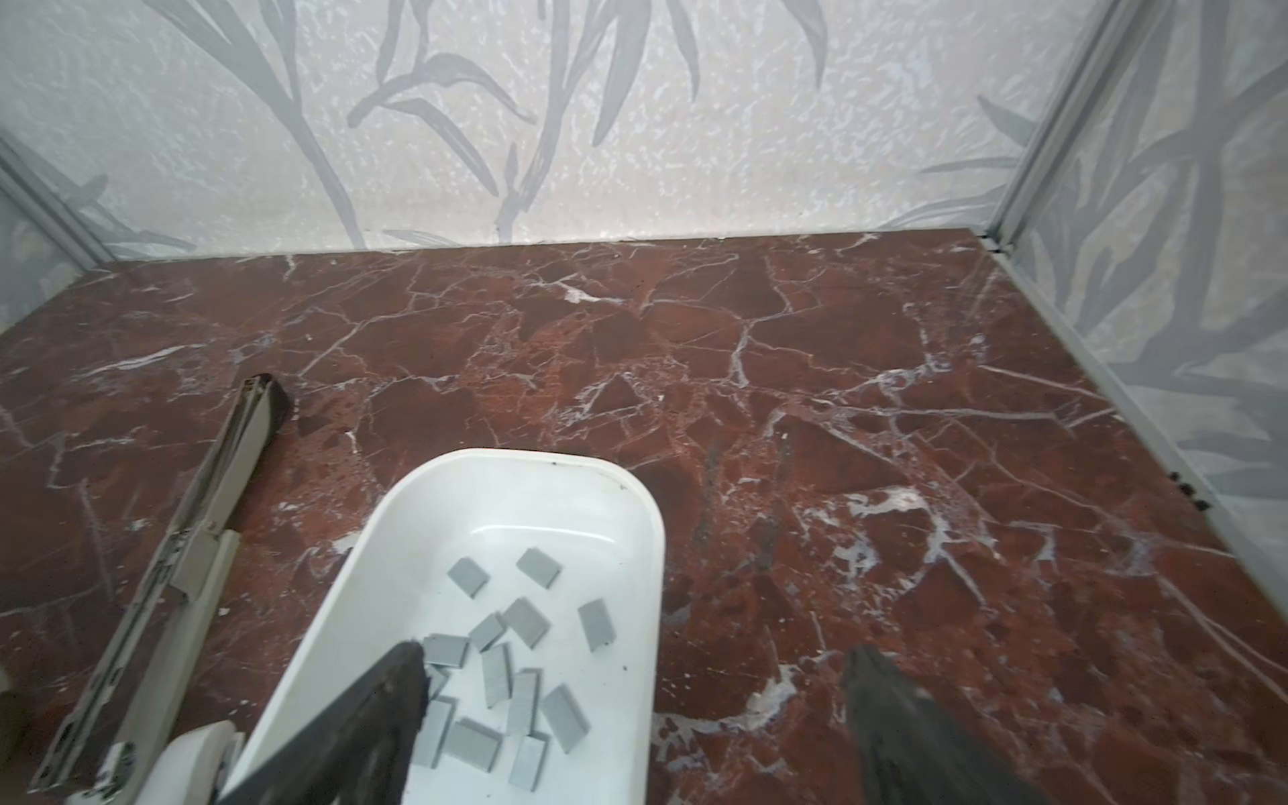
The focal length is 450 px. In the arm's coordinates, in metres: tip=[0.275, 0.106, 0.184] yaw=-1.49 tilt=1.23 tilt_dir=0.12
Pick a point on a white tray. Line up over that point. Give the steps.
White tray: pixel (480, 504)
Where the gripper would land: (655, 756)
Error right in the image: about -0.110 m
Error up in the image: about 0.134 m
Image right, in the arm's axes = (cos(yaw), sin(yaw)) = (cos(-1.49), sin(-1.49)) = (0.081, -0.997)
Image up, in the arm's axes = (-sin(yaw), cos(yaw)) = (0.997, 0.081)
Move = error right * image right + error up * image up = -0.110 * (0.081, -0.997) + 0.134 * (0.997, 0.081) = (0.125, 0.121) m
Target = tip + move = (0.275, 0.106) + (0.125, 0.121) = (0.400, 0.227) m
Length of the move = sqrt(0.125^2 + 0.121^2) = 0.174 m
Already lined up (within 0.02 m)? 0.174 >= 0.02, so no
